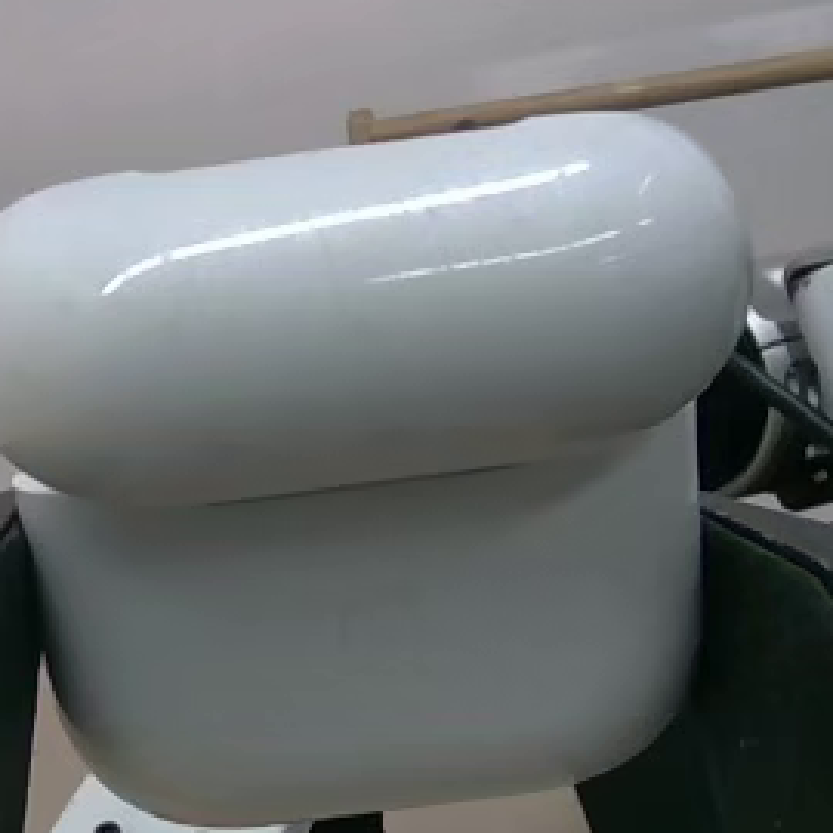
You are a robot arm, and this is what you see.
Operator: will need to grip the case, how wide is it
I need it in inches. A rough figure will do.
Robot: 2
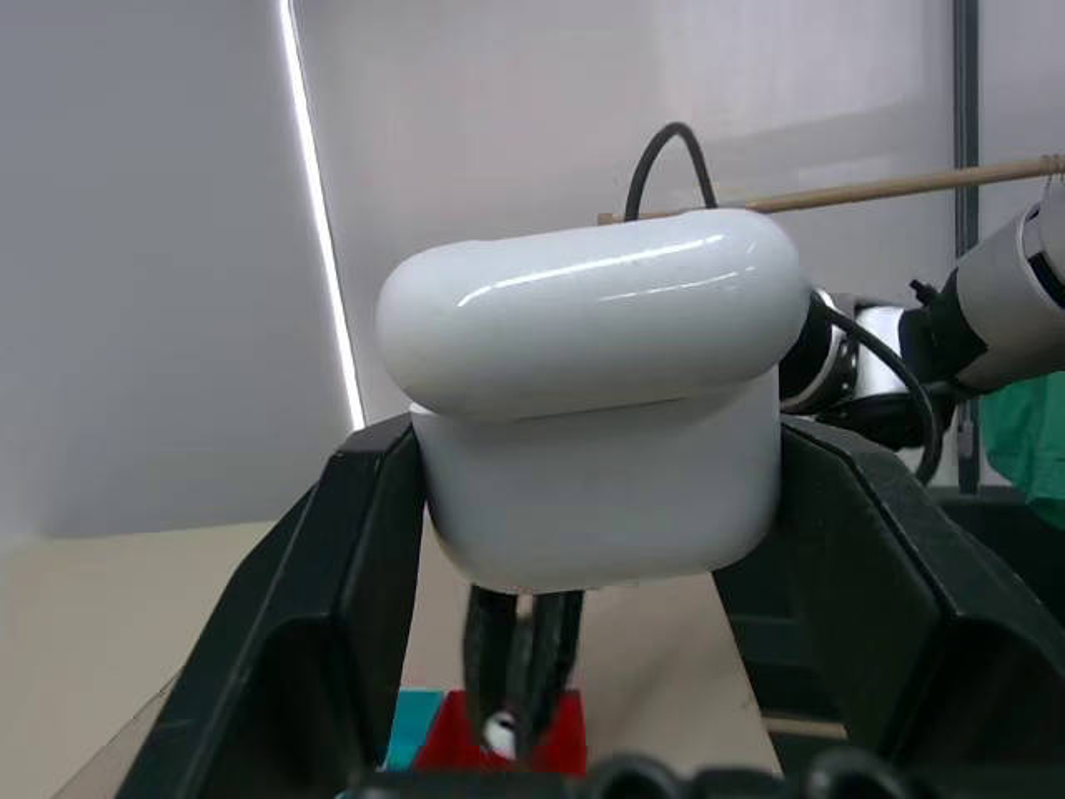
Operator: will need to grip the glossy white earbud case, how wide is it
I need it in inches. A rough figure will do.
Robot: 2
